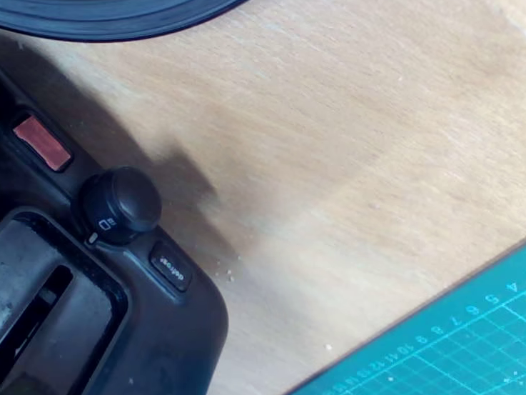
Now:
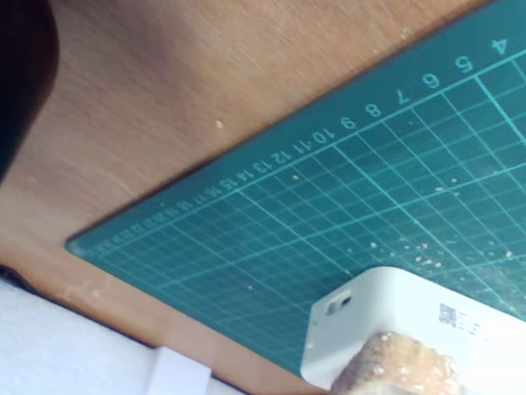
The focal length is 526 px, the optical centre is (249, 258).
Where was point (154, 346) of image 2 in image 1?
out of view
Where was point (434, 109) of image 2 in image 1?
[482, 326]
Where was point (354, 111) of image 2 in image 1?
[424, 332]
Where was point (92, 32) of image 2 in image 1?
[241, 301]
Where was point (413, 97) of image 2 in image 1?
[464, 320]
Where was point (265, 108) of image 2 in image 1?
[360, 334]
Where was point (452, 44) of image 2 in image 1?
[479, 289]
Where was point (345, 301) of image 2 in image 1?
out of view
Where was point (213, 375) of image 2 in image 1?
out of view
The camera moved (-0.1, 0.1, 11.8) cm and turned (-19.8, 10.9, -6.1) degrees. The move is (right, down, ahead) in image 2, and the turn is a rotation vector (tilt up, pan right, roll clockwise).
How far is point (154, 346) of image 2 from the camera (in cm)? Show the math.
Match in image 1: out of view, so can't triangulate
Depth by eye ≈ 63.9 cm
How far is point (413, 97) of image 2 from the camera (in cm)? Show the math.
Match in image 1: (464, 320)
Lens distortion: small
With the camera's turn undone = (464, 320) rotated by (19.8, -10.9, 6.1) degrees = (358, 154)
Disparity in y = 154 − 97 = 57 px
Pixels from centre = 154 − 258 = -104 px
Depth = (focal length × move down − pixels from centre × move ahead) / disparity = (526 × 0.1 − (-104) × 11.8) / 57 = (52.6 − (-1227.2)) / 57 = 1279.8 / 57 = 22.5 cm
